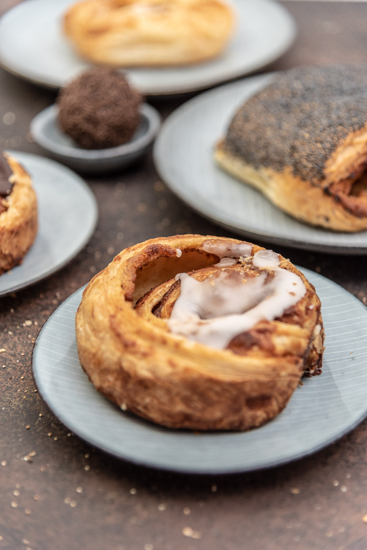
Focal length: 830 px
The distance between the lens and the cocoa dusted truffle is 21.1 inches.
The z-distance from the camera to the cinnamon roll pastry seen at (199, 332) is 14.1 inches.
Of the point at (209, 426) and the small gray bowl, the one with the larger depth is the small gray bowl.
The point at (352, 333) appears at a camera distance of 15.6 inches.
